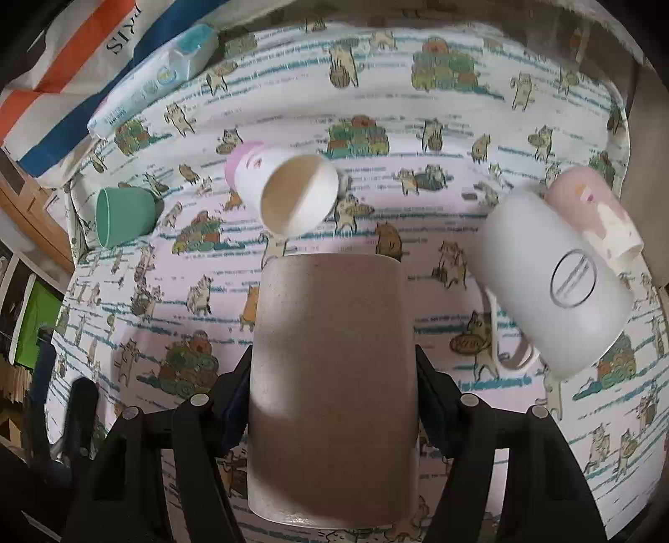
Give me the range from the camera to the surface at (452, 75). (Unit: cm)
17.6
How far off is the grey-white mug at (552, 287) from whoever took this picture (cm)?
10.5
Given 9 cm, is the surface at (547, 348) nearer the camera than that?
No
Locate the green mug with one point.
(123, 215)
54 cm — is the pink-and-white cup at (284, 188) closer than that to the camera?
Yes
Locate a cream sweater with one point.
Not in the image
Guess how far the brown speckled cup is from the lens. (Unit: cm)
8.0
